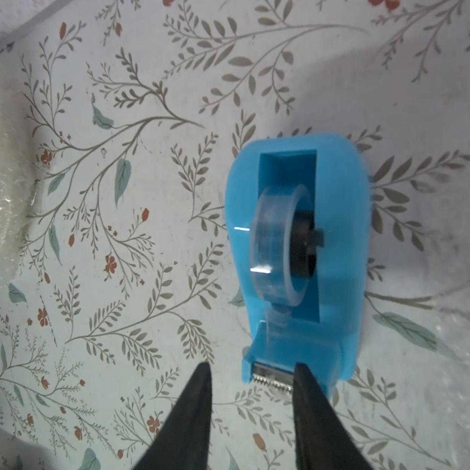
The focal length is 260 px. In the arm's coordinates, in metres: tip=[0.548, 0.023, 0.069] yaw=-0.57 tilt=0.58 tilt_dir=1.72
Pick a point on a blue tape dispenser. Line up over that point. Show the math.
Blue tape dispenser: pixel (313, 300)
Going straight down, the gripper lands at: (265, 364)
Offset right in the picture ≈ 0.016 m
Offset up in the picture ≈ 0.022 m
Picture right, in the arm's axes = (cos(yaw), sin(yaw)) = (cos(-0.57), sin(-0.57)) = (0.842, -0.540)
Picture up, in the arm's axes = (-sin(yaw), cos(yaw)) = (0.540, 0.842)
Move = offset right * picture right + offset up * picture up = 0.016 * (0.842, -0.540) + 0.022 * (0.540, 0.842) = (0.025, 0.010) m
Target = tip + move = (0.548, 0.023) + (0.025, 0.010) = (0.573, 0.033) m
Distance to move = sqrt(0.025^2 + 0.010^2) = 0.027 m
Already lined up (within 0.02 m)? 0.027 >= 0.02, so no
